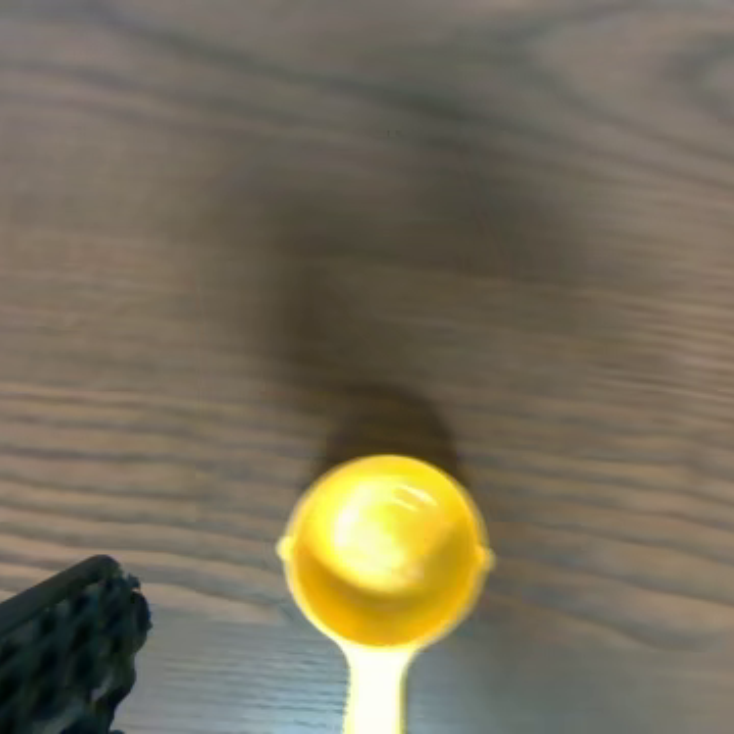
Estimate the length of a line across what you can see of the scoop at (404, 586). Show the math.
Physical size ≈ 6.2 cm
Edges: (312, 621), (490, 554)
Size in pixels = sqrt((490 - 312)^2 + (621 - 554)^2) = 190 px
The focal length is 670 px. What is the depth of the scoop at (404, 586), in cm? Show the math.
Distance = focal length * physical size / size in pixels = 670 * 6.2 / 190 = 21.9 cm
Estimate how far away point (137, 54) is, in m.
0.279
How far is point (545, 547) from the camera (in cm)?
25.4
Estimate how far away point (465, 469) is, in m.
0.256
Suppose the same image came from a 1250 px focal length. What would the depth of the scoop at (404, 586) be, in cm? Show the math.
Distance = focal length * physical size / size in pixels = 1250 * 6.2 / 190 = 40.8 cm
